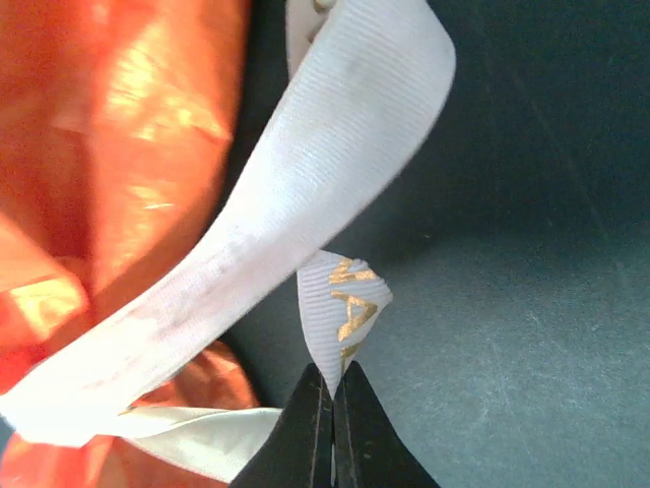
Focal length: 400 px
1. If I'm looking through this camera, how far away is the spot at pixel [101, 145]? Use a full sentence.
Relative to the camera, the spot at pixel [101, 145] sits at a depth of 107 mm.
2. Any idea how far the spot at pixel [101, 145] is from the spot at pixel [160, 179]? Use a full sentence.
The actual distance between the spot at pixel [101, 145] and the spot at pixel [160, 179] is close to 18 mm.
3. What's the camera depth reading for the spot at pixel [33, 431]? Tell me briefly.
The depth of the spot at pixel [33, 431] is 120 mm.
